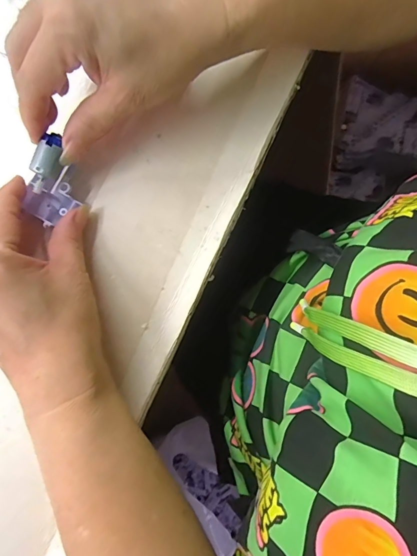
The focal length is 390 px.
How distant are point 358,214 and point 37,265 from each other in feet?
1.310

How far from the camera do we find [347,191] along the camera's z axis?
3.044 feet

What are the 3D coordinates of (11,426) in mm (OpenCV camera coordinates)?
(-126, 95, 248)

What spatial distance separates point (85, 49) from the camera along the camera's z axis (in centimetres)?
19.2

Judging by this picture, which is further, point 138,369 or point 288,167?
point 288,167

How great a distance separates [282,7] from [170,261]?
0.160 meters

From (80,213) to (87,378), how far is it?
0.351ft

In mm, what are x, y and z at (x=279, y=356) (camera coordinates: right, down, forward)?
(53, 58, 289)

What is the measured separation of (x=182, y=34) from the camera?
0.198 m

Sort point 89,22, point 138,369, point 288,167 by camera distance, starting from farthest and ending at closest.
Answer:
1. point 288,167
2. point 138,369
3. point 89,22

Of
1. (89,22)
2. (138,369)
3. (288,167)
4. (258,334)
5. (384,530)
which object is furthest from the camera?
(288,167)

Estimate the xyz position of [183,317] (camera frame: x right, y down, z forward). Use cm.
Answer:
(-1.7, 2.7, 25.9)

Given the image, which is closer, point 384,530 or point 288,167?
point 384,530

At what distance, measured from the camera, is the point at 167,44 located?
0.654 feet

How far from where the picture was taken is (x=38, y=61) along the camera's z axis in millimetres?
193

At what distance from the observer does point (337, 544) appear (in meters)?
0.156

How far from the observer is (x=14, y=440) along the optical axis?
246mm

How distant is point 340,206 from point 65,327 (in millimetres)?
392

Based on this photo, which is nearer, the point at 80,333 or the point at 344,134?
the point at 80,333

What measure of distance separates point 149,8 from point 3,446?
26.6 centimetres

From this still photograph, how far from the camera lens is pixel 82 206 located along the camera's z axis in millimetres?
254

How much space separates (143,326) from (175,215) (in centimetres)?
7.8

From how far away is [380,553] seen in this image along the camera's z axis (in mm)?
148
